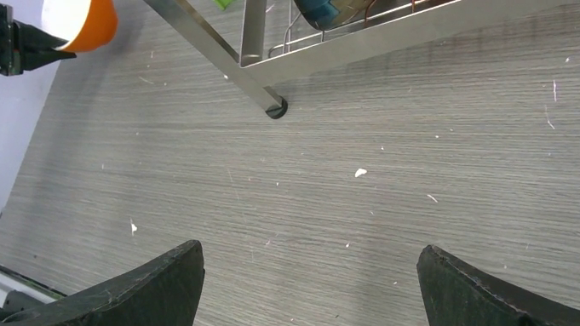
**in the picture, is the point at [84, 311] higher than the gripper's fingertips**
no

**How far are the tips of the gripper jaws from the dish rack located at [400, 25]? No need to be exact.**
roughly 18 cm

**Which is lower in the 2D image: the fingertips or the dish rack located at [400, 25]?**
the fingertips

